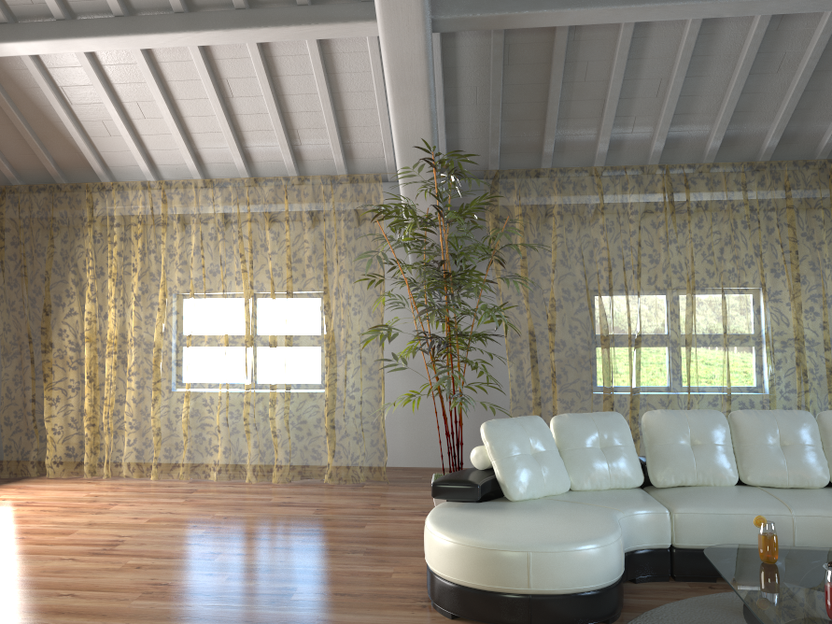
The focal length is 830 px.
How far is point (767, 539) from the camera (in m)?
3.394
